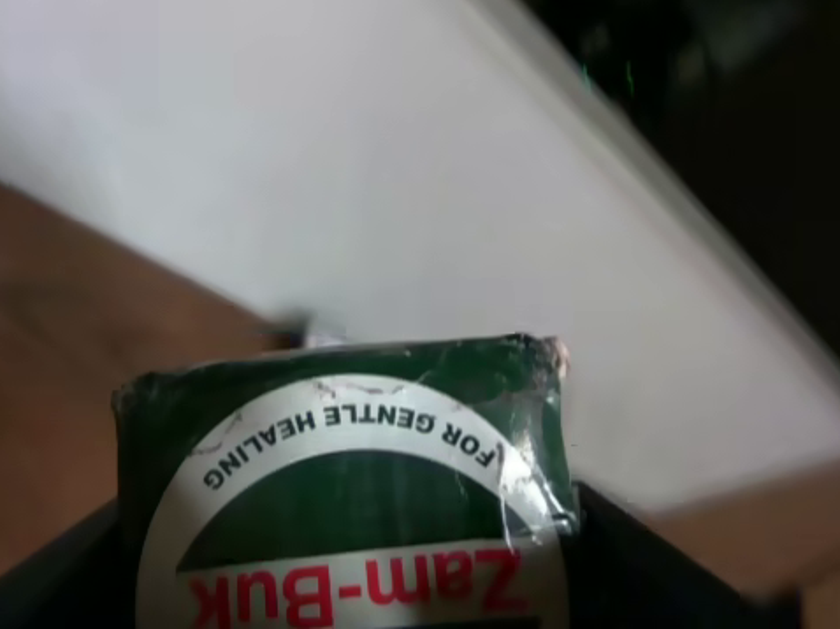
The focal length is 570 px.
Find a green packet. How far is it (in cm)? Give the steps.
Position in the image: (348, 491)
Edges: (120, 502), (569, 478)
Apparent span = √((569 − 120)² + (502 − 478)²) = 450 px
Actual span ≈ 6.0 cm
Depth = focal length × actual span / apparent span = 570 × 6.0 / 450 = 7.6 cm
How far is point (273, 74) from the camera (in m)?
0.417
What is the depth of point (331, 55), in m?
0.404
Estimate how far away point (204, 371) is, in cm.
7.9
